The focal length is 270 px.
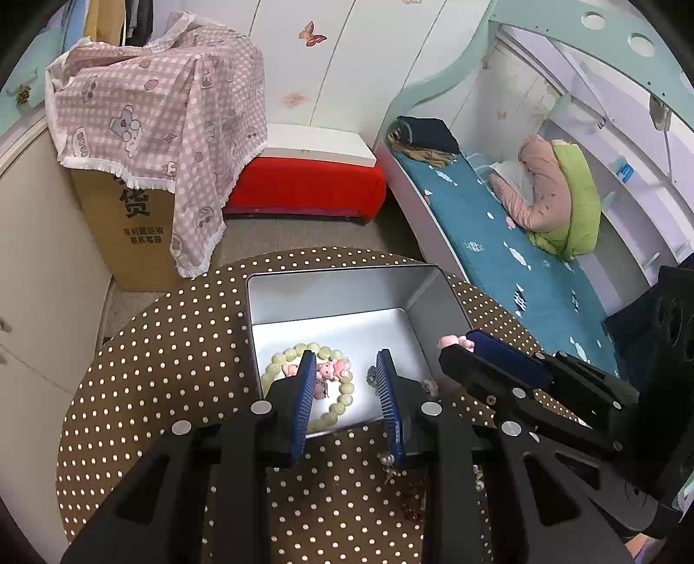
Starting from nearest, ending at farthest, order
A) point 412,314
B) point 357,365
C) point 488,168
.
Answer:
point 357,365 → point 412,314 → point 488,168

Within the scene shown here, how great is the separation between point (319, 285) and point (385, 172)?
1.279 meters

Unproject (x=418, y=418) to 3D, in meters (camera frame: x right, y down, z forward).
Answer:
(0.022, 0.039, 0.074)

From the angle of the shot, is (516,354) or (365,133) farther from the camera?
(365,133)

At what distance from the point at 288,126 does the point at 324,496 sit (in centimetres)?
139.0

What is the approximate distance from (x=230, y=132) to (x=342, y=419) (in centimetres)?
84.0

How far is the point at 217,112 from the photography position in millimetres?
501

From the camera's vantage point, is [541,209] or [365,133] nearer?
[541,209]

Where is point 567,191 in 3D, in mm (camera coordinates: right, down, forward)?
(1085, -492, 931)

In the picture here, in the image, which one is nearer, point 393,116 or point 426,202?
point 426,202

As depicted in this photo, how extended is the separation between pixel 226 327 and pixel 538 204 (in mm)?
1429

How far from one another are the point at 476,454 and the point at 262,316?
16.6 cm

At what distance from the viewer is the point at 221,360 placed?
0.178m

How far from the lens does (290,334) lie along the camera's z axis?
20.4cm

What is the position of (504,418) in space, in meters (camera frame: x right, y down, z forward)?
(0.064, 0.053, 0.087)

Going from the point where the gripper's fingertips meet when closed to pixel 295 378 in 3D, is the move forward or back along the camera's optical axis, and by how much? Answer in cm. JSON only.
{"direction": "back", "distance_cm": 3.4}

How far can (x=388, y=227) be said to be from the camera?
1.487 meters

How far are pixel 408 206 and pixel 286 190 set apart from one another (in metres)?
0.542

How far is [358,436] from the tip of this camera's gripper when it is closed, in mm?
84

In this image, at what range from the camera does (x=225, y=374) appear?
0.173m

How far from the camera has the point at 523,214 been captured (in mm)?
1115

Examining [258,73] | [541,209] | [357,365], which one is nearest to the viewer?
[357,365]

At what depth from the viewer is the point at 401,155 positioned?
117.4 centimetres

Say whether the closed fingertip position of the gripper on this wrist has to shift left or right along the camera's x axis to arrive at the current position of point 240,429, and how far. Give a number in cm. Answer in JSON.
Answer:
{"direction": "left", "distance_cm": 3.1}

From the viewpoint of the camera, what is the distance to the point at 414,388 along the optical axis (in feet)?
0.295

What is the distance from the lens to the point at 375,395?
0.197 metres

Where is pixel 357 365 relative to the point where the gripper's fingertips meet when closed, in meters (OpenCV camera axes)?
(0.008, 0.024, 0.076)
